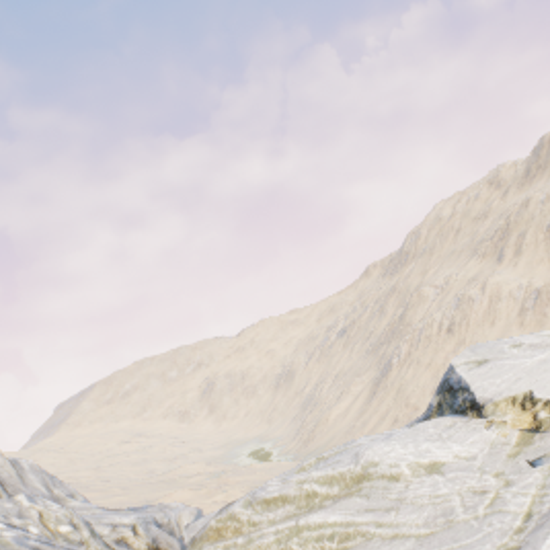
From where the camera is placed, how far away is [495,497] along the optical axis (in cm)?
1104

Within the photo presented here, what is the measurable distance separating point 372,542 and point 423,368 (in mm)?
65747

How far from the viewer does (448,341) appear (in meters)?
75.9

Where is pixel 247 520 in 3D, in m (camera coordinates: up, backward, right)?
(-6.03, -15.82, -0.62)

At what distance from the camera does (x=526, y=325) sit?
65.3 m

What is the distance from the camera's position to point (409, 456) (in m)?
13.9

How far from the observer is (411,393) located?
71706 millimetres

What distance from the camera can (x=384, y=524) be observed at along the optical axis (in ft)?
39.7

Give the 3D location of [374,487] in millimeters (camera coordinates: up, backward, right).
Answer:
(-4624, -13618, 2166)

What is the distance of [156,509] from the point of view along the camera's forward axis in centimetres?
2407

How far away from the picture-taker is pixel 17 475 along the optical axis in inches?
965

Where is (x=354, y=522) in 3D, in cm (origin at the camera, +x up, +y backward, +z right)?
(-502, -1267, 160)

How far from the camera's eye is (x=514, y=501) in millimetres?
10614
